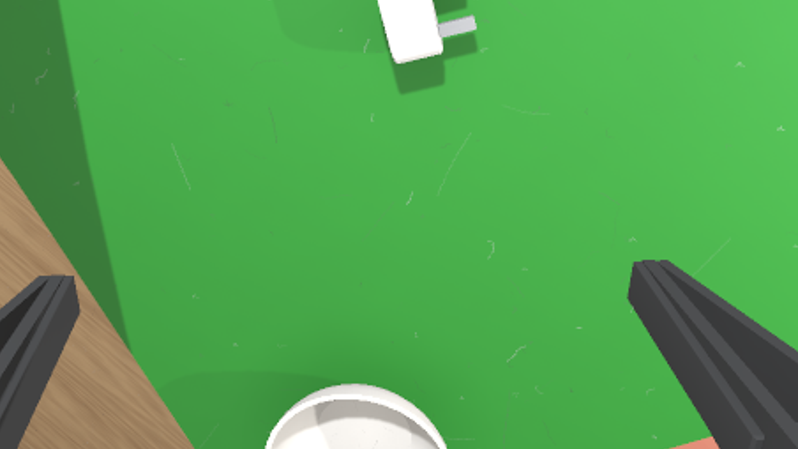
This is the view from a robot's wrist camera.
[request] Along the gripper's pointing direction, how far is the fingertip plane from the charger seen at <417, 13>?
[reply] Still 0.251 m.
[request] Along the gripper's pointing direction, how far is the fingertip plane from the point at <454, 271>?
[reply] Still 0.259 m.
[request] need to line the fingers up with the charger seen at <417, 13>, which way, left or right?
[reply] It's right for the charger seen at <417, 13>.
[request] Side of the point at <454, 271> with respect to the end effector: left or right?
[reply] Should be right.
